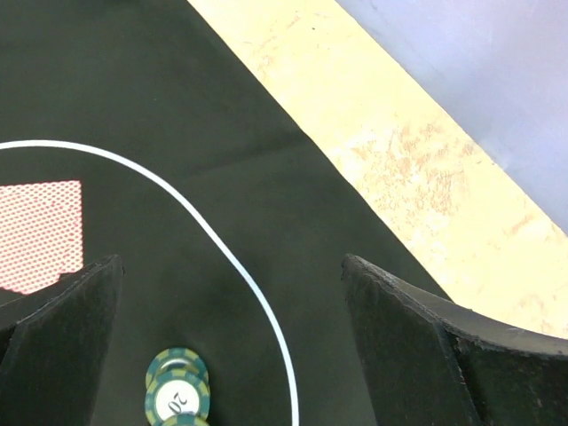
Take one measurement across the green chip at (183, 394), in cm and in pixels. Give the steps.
True span ~ 4.0 cm
Opposite edges: (145, 401), (210, 390)
Span in pixels = sqrt((210 - 145)**2 + (401 - 390)**2) = 66 px
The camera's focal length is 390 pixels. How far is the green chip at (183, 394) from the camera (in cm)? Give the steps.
Depth = focal length * true span / span in pixels = 390 * 4.0 / 66 = 23.6 cm
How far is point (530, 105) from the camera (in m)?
0.25
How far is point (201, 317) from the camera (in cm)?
25.2
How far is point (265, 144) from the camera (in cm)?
27.0
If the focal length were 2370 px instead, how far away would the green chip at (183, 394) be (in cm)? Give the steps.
Depth = focal length * true span / span in pixels = 2370 * 4.0 / 66 = 143.6 cm
